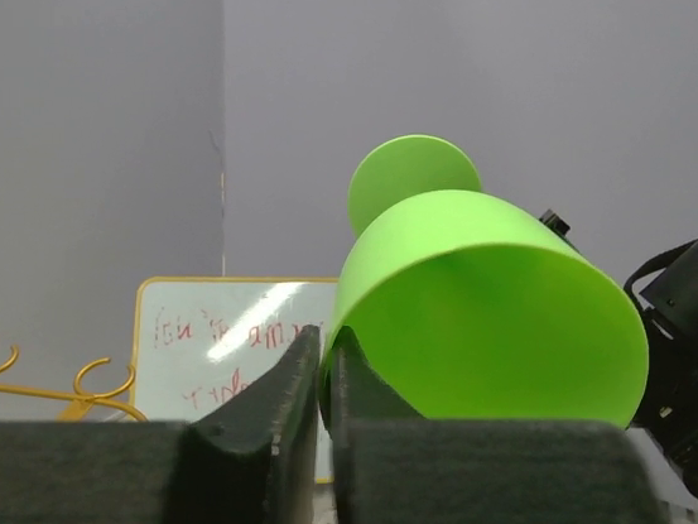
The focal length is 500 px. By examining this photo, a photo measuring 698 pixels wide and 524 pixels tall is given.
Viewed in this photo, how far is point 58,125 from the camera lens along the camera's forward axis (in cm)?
60.6

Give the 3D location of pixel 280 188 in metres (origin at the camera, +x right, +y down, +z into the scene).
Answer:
(-0.116, -0.124, 0.850)

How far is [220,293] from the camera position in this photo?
0.69 m

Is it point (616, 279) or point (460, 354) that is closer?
point (460, 354)

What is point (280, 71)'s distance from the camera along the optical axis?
2.608 feet

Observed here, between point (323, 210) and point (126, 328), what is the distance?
0.37 meters

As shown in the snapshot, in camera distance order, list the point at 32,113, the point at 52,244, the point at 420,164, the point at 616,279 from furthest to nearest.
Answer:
the point at 616,279 → the point at 52,244 → the point at 32,113 → the point at 420,164

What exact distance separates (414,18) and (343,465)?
747mm

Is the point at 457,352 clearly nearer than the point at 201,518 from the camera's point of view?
No

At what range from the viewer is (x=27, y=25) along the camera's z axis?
0.55 m

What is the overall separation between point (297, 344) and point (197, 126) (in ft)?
2.50

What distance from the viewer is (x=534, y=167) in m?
0.68

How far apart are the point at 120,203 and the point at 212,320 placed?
218 millimetres

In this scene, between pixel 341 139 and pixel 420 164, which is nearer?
pixel 420 164

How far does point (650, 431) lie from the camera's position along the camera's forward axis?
30.6 centimetres

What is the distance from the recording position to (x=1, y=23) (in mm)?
526

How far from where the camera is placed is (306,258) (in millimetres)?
862

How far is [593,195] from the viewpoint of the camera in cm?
66.3

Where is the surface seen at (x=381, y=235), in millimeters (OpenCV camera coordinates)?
(10, -8, 153)

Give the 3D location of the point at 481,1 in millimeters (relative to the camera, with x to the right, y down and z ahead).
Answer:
(173, -339, 648)

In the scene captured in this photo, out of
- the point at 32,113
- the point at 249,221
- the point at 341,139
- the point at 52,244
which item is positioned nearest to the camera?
the point at 32,113

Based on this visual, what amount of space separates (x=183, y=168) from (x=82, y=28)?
0.807 feet

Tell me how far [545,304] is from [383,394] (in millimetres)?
96
